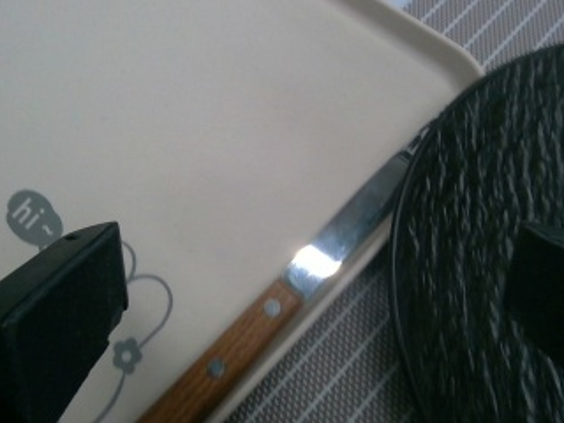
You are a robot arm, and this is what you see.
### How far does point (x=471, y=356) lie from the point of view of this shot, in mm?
Approximately 121 millimeters.

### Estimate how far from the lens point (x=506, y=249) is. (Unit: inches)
Approximately 5.4 inches.

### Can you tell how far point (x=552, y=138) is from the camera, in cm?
Approximately 14.9 centimeters.

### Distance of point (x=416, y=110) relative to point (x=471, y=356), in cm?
Approximately 10.7 centimeters.

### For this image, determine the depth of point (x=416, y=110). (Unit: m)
Approximately 0.175 meters.

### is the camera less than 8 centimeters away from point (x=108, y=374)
No.

